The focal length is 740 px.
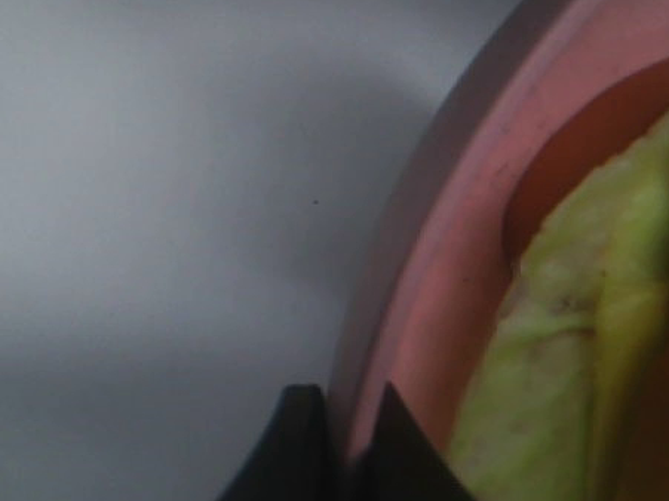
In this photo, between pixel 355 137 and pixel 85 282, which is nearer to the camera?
pixel 85 282

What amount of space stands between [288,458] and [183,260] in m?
0.180

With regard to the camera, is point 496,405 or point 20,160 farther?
point 20,160

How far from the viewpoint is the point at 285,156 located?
0.278 metres

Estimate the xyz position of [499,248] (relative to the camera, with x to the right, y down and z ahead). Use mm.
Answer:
(27, 0, 122)

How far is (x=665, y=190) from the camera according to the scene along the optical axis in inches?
4.73

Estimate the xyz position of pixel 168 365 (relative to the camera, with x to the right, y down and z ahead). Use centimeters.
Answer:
(-6.1, 4.2, 27.1)

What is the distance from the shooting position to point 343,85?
0.284 meters

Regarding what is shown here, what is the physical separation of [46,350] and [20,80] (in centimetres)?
8.7

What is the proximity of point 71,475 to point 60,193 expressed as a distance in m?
0.100

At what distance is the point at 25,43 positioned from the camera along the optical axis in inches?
8.59

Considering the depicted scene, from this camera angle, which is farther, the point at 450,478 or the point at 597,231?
the point at 597,231

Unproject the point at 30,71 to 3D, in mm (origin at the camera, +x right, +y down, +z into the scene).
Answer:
(-90, -53, 221)

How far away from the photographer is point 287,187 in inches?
11.06

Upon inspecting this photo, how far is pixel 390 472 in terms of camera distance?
0.291ft

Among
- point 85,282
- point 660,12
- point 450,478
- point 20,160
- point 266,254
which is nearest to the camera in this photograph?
point 450,478

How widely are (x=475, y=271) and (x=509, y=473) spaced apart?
1.31 inches

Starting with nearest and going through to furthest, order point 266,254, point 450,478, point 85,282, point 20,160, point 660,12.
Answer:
1. point 450,478
2. point 660,12
3. point 20,160
4. point 85,282
5. point 266,254

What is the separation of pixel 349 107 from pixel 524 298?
0.595ft

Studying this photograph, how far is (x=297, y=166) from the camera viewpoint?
0.282 metres

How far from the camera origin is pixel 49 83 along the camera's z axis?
225 mm

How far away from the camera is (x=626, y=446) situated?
0.119 meters
